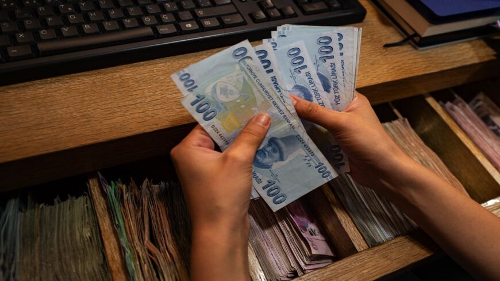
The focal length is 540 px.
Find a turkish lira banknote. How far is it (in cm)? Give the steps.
Pixel: (242, 100)
Edge pixels: (201, 61), (310, 190)
Size in the image = √((310 - 201)² + (190 - 61)²) = 169 px
Real size ≈ 15.4 cm
Depth = focal length × real size / size in the image = 540 × 15.4 / 169 = 49.2 cm
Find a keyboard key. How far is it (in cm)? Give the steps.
Pixel: (94, 41)
Edge pixels: (38, 48), (153, 33)
Size in the image = √((153 - 38)² + (48 - 33)²) = 116 px
Real size ≈ 11.0 cm
Depth = focal length × real size / size in the image = 540 × 11.0 / 116 = 51.2 cm
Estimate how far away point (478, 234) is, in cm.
49.6
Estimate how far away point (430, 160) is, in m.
0.605
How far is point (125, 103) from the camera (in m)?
0.499
